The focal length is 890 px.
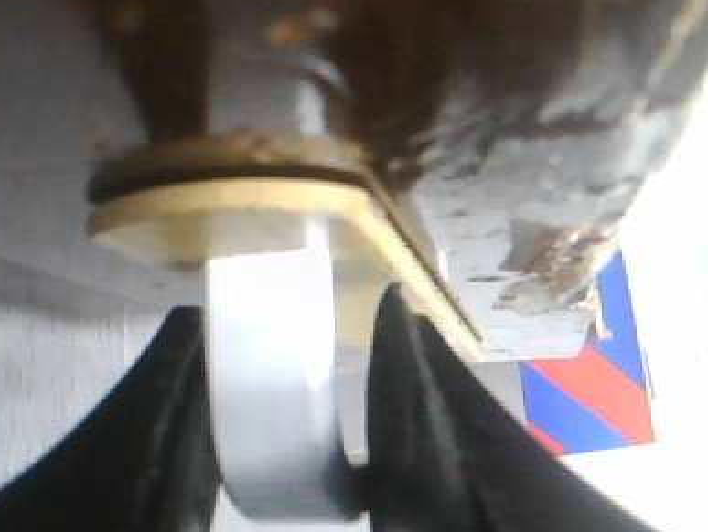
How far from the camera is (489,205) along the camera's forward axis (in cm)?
12.2

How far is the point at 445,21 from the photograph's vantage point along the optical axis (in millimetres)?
74

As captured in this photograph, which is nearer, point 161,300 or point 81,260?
point 81,260

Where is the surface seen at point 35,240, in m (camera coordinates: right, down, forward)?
(-0.050, -0.004, 0.139)

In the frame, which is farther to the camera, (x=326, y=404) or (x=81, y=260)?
(x=81, y=260)

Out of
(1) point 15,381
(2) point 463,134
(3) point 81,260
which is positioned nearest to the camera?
(2) point 463,134

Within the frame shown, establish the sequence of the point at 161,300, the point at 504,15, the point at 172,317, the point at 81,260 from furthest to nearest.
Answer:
the point at 161,300, the point at 81,260, the point at 172,317, the point at 504,15

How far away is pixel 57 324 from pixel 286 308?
27.2 centimetres

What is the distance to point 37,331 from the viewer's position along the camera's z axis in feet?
1.122

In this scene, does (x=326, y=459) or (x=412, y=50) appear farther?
(x=326, y=459)

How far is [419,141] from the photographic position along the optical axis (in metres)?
0.097

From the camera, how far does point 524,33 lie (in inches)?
3.01

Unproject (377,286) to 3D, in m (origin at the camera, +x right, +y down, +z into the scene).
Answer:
(0.004, 0.003, 0.140)

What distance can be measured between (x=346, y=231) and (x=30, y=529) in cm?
5.2

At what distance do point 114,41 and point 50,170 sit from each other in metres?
0.036

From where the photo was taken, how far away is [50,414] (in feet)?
1.133

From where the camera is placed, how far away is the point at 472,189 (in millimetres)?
114

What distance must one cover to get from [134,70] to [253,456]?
0.048 m

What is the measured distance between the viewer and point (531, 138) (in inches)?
3.89

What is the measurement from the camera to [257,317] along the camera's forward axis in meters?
0.108

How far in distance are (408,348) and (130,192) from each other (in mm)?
39

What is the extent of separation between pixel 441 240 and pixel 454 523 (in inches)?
2.34

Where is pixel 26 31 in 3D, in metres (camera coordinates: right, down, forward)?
(-0.028, -0.020, 0.075)
